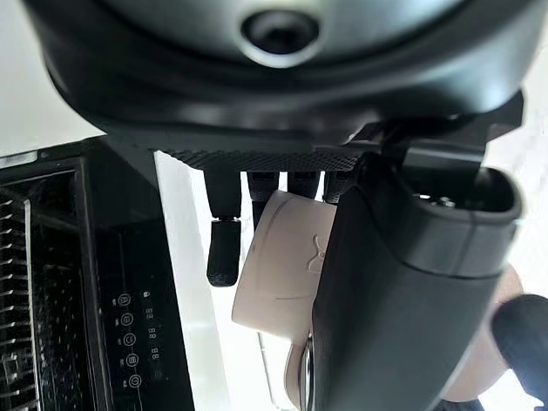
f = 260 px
What's the difference between how far pixel (101, 367) is and how far pixel (165, 149) is from the camera?
=> 27.9 cm.
in the picture how much farther away pixel (124, 241) is than pixel (393, 345)
=> 31.5 cm.
Need depth of pixel (180, 140) from the camera.
=> 6.1 cm.
From the camera, how far is pixel (292, 143)?
=> 5.9 cm.
How far is pixel (101, 367) from pixel (180, 140)?
=> 41.7 cm.
Depth reading at pixel (183, 95)?
=> 5.0 cm.
Estimate the true distance between pixel (183, 95) and pixel (393, 345).
=> 7.5 cm.
